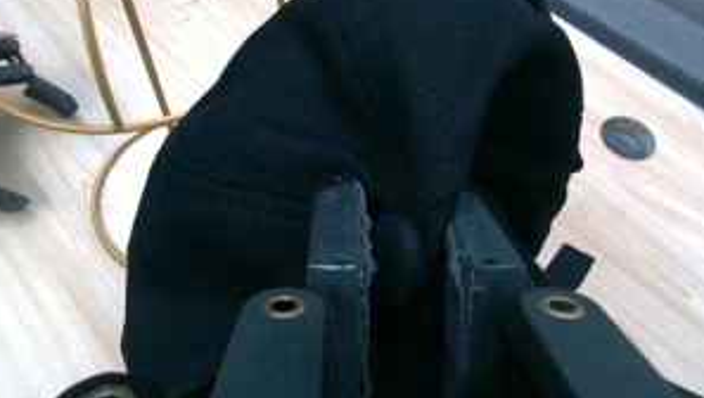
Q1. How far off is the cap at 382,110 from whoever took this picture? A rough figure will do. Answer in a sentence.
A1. In camera coordinates, the cap at 382,110 has a depth of 0.11 meters.

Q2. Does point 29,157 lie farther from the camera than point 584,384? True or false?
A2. True

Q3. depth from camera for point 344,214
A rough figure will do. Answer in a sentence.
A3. Point 344,214 has a depth from the camera of 0.09 meters.

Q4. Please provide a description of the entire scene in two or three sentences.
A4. A black fabric cap lies on a light wood-grain surface, with the two dark jaws of a gripper positioned over it. A yellowish-brown cable loops across the surface on the left, near some dark objects that are only partly in view. On the right, there is a round recess in the surface, and a dark grey edge crosses the upper right corner.

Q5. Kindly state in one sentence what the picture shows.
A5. The picture shows a robotic or hand-held gripper with its jaws open over a black cap on a light wood-grain surface.

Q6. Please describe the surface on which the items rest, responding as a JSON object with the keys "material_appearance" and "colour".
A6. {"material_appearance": "wood grain", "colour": "light beige"}

